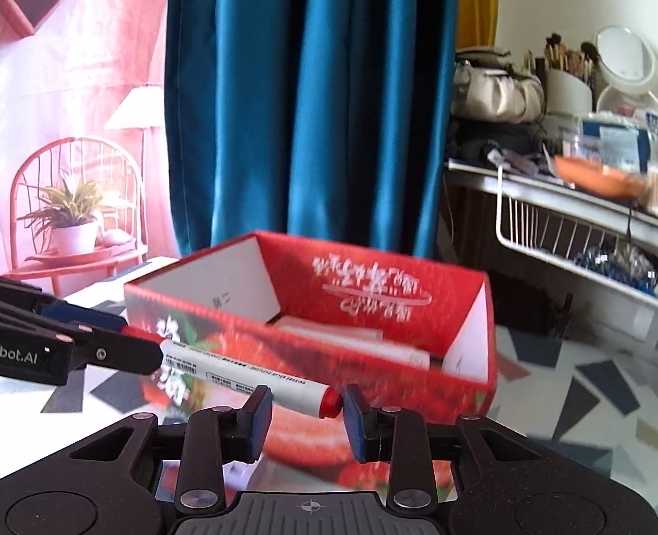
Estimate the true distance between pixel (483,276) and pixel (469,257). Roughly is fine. About 578 mm apart.
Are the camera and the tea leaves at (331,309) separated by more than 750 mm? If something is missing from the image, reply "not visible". not visible
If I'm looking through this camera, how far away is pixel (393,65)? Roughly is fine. Estimated at 493 mm.
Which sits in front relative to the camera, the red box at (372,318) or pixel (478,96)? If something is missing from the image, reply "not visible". The red box at (372,318) is in front.
